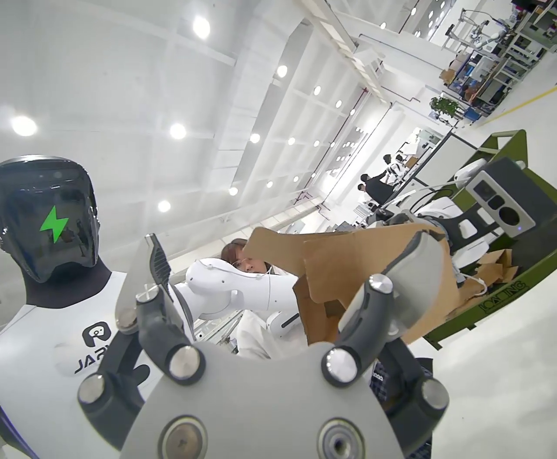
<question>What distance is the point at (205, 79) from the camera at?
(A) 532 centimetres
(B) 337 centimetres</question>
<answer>B</answer>
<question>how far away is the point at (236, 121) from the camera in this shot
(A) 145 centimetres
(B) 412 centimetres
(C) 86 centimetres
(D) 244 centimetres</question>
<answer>B</answer>
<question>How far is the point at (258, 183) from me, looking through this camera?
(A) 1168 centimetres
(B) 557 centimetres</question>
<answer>B</answer>
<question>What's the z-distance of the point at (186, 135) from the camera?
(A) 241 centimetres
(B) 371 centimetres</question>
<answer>B</answer>
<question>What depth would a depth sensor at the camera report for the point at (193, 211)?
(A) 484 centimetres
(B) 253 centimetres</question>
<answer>A</answer>
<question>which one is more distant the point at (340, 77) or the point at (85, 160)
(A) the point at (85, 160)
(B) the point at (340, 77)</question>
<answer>B</answer>
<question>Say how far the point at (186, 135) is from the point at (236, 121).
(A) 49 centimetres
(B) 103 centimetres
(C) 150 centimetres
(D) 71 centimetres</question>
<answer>B</answer>
